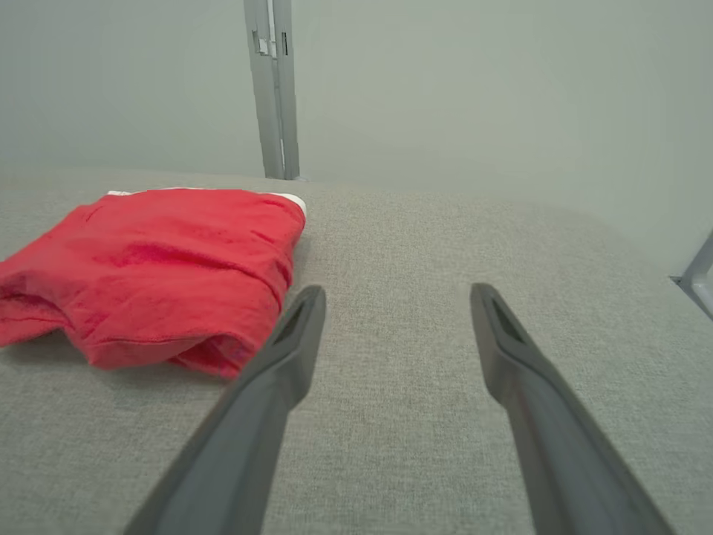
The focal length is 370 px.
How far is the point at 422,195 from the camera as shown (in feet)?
1.37

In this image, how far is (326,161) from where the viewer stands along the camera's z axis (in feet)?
2.30

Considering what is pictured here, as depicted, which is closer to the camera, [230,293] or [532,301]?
[230,293]

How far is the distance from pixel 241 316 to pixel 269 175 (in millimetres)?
571

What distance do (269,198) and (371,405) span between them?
16.5cm

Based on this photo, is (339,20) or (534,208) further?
(339,20)

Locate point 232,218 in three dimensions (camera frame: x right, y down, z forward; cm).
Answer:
(-8.2, -3.3, 24.9)

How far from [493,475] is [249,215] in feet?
0.70

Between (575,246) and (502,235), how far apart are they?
0.245 ft

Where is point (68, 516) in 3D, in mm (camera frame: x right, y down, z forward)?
(-112, 97, 144)

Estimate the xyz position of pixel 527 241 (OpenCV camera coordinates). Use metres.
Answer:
(0.168, -0.025, 0.345)

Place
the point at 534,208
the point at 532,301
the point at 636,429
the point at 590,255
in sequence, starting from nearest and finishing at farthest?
the point at 636,429, the point at 532,301, the point at 590,255, the point at 534,208

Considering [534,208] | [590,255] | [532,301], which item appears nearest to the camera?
[532,301]

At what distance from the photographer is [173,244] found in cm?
21.3

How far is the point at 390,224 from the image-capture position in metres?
0.35

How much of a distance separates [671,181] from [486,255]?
2.051ft

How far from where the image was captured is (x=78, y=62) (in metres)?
0.64

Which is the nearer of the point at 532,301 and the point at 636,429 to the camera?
the point at 636,429

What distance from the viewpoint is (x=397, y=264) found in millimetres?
296

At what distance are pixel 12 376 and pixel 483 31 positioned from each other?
2.269ft

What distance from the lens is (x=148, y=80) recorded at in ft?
2.12

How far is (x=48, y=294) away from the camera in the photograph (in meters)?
0.20

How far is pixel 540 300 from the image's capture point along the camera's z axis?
27.5 cm
